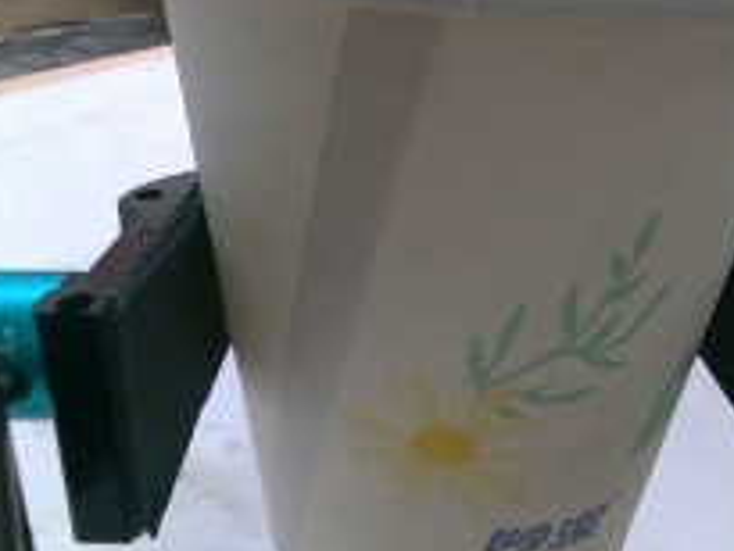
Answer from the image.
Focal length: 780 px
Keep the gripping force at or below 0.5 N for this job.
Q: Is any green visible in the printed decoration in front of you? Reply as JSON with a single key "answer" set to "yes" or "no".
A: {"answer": "yes"}
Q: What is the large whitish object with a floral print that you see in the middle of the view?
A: It is a paper cup.
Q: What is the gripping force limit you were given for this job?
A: 0.5 N
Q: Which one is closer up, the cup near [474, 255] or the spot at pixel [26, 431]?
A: cup near [474, 255]
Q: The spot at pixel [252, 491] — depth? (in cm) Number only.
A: 21.8
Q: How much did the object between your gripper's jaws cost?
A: I can't tell its price from the photo.
